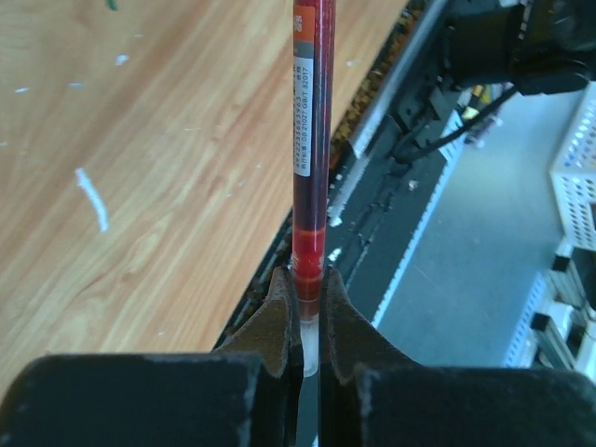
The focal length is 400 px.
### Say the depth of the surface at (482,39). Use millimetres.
Roughly 328 mm.

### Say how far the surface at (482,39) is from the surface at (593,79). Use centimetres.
The distance is about 9.0 cm.

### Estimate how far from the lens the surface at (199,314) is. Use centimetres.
About 25.4 cm.

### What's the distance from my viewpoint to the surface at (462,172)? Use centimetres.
Around 42.8 cm.

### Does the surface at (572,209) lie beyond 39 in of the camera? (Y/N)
N

